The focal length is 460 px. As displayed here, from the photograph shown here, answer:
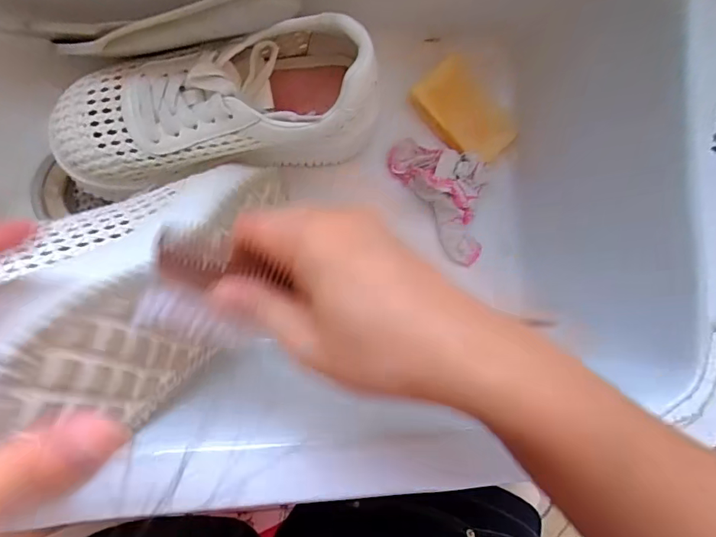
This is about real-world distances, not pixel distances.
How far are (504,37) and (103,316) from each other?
15.02 inches

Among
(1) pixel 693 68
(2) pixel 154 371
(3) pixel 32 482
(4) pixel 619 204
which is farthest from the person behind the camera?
(4) pixel 619 204

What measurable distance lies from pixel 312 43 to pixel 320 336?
265mm

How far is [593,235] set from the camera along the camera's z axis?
0.374 m

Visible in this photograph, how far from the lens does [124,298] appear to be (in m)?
0.219

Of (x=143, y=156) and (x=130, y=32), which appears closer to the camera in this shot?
(x=130, y=32)

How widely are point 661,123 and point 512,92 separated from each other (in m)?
0.128

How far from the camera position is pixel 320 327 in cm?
17.1

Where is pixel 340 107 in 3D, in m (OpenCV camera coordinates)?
(-0.013, -0.107, 0.306)

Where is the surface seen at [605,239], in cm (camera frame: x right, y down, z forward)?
(18.6, -2.2, 36.4)

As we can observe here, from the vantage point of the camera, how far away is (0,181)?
1.212 ft

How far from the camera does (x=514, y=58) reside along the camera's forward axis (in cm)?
40.3

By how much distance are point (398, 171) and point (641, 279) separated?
204 millimetres

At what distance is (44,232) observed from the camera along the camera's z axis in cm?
25.6

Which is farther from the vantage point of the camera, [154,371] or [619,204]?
[619,204]

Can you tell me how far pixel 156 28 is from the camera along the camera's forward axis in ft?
0.880

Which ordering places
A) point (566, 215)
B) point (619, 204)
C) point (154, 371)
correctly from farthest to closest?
point (566, 215)
point (619, 204)
point (154, 371)

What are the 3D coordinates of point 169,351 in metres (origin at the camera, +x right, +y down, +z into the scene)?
(-0.111, 0.048, 0.261)

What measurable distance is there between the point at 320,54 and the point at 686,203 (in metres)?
0.269

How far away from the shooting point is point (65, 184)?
1.245 feet

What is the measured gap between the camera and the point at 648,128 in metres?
0.331

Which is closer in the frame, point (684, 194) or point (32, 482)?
point (32, 482)

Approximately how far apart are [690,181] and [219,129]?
0.994 feet
